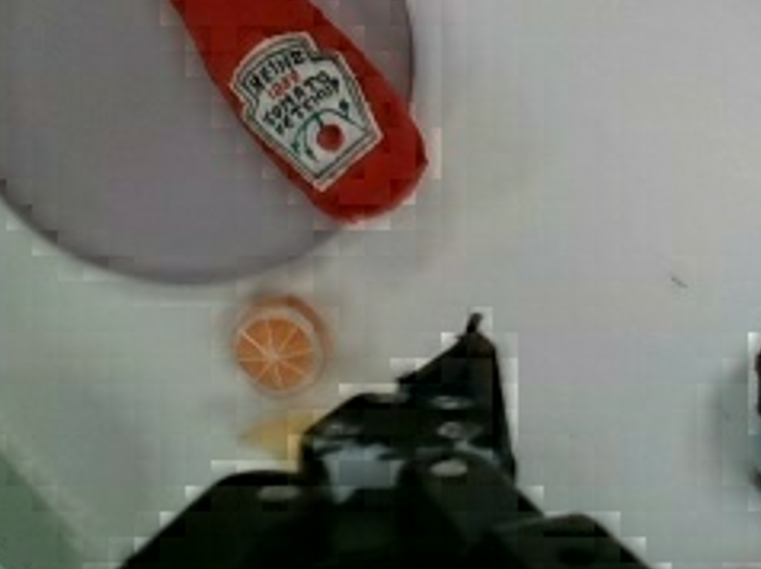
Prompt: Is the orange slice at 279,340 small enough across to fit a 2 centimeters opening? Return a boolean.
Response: false

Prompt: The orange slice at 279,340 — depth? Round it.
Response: 52 centimeters, roughly.

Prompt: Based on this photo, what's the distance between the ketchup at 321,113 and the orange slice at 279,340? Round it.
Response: Estimated: 13 centimeters.

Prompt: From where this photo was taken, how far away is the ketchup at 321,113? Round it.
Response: 47 centimeters, roughly.

